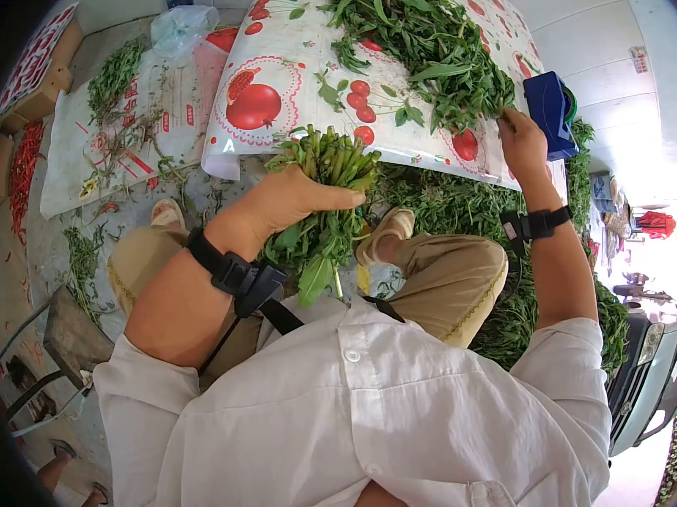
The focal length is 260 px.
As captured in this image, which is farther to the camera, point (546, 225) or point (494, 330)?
point (494, 330)

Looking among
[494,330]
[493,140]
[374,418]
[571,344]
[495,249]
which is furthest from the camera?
[494,330]

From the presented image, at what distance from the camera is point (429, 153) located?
1.007 ft

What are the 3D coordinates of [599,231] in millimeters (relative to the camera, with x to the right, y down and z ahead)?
(3518, -306, 2142)

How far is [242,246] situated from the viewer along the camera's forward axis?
0.224 metres

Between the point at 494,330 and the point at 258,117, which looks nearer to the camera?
the point at 258,117

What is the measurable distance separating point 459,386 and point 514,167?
289 mm

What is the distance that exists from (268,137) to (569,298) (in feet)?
1.333

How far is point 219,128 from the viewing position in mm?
229

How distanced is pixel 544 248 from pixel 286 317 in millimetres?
392

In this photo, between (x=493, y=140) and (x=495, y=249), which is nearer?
(x=493, y=140)

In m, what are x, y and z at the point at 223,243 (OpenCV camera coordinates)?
(-0.103, -0.009, 0.216)

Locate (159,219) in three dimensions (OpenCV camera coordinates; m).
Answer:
(-0.476, -0.088, 0.564)

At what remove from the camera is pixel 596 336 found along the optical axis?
0.177 metres

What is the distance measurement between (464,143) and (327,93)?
8.40 inches

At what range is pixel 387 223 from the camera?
80.5 cm

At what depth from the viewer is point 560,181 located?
18.01 inches

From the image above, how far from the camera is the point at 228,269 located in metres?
0.222

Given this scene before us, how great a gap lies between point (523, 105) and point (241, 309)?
66.2 cm

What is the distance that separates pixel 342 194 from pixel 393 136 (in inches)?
5.07

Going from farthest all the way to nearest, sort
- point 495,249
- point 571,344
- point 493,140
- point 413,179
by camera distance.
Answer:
point 413,179, point 495,249, point 493,140, point 571,344

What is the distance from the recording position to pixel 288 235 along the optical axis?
0.264 meters

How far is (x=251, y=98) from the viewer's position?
0.766ft
